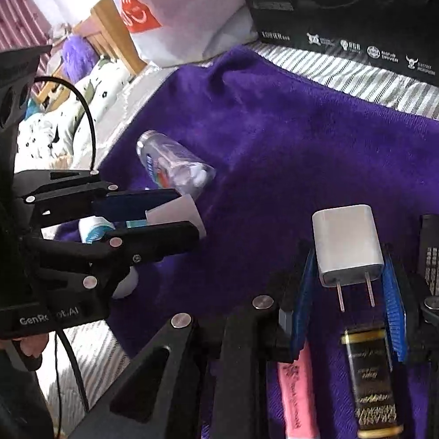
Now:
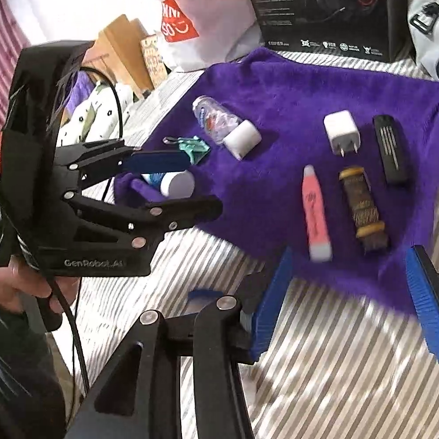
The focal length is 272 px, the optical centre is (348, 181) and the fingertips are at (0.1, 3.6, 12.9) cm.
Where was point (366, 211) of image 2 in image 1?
[378, 409]
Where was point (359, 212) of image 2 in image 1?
[366, 408]
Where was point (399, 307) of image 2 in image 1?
out of view
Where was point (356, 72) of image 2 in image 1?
[391, 115]
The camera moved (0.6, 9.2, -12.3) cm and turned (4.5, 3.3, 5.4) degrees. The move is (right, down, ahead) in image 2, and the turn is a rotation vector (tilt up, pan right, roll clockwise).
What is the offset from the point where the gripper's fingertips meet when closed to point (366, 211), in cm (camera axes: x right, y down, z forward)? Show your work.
Match in image 1: (378, 409)
Lens distortion: too large to triangulate
Depth ~ 21.2 cm
Right of the camera = (x - centre x) * depth / focal length = (366 - 348) * 21.2 / 272 = 1.4 cm
Down from the camera = (y - centre y) * depth / focal length = (211 - 181) * 21.2 / 272 = 2.3 cm
Offset = (right, down, depth) - fingertips = (1.4, 2.3, 21.2) - (0.1, 3.6, 12.9) = (1.3, -1.3, 8.3) cm
Between the fingers? no
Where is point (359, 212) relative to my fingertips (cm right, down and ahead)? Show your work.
Match in image 1: (366, 408)
Lens distortion: too large to triangulate
Depth ~ 21.3 cm
Right of the camera = (x - centre x) * depth / focal length = (359 - 348) * 21.3 / 272 = 0.9 cm
Down from the camera = (y - centre y) * depth / focal length = (212 - 181) * 21.3 / 272 = 2.4 cm
Offset = (right, down, depth) - fingertips = (0.9, 2.4, 21.3) - (0.1, 3.6, 12.9) = (0.8, -1.2, 8.4) cm
Between the fingers? no
